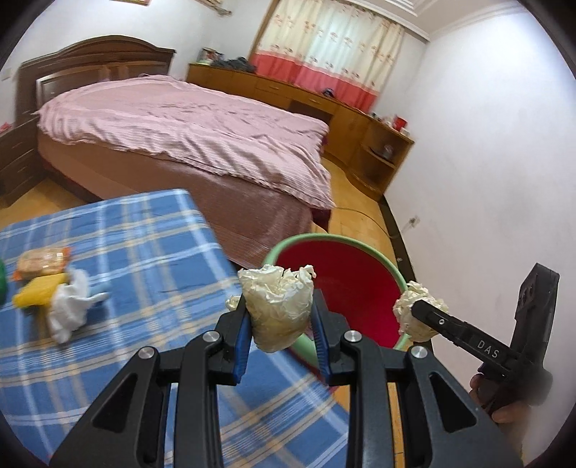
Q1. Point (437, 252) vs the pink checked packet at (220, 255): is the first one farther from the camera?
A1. I don't see any pink checked packet in this image.

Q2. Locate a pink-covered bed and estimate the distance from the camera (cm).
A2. (187, 133), 71.8 centimetres

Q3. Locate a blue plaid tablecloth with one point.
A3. (144, 252)

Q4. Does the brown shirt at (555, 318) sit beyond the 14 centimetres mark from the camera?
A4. I can't find the brown shirt in this picture.

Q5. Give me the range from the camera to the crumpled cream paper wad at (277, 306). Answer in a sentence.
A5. The picture puts the crumpled cream paper wad at (277, 306) at a depth of 9.9 centimetres.

